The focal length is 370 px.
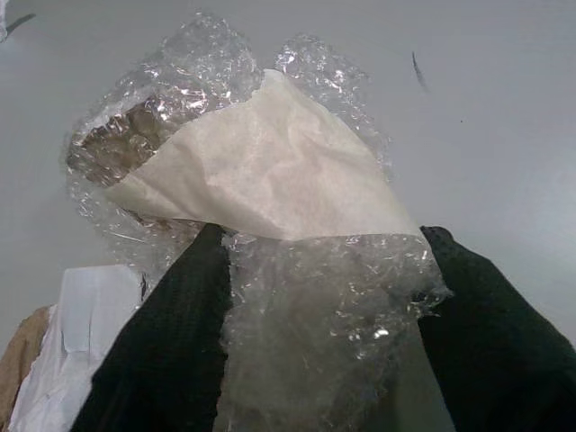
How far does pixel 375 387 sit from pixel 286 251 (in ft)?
0.126

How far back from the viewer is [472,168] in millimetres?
138

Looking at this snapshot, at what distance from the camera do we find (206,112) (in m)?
0.094

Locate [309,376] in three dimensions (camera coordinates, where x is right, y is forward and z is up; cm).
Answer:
(0.4, 8.0, -3.6)

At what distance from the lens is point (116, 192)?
100 millimetres

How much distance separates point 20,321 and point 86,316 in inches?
1.61

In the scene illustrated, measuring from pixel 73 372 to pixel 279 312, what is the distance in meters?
0.100

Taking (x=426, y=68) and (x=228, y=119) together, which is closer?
(x=228, y=119)

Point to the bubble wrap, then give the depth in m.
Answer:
(297, 270), 0.075 m

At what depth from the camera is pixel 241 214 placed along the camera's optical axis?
0.082 meters

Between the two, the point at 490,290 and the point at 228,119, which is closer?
the point at 490,290

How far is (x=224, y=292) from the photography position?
0.073 metres

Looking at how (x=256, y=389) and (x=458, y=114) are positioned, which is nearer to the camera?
(x=256, y=389)

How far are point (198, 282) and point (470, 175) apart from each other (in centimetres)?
11.1

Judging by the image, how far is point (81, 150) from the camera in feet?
0.323

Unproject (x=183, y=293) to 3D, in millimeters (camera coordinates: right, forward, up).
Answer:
(-21, 68, -15)

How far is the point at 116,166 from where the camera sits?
100mm

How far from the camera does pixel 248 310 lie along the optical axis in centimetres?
7.6
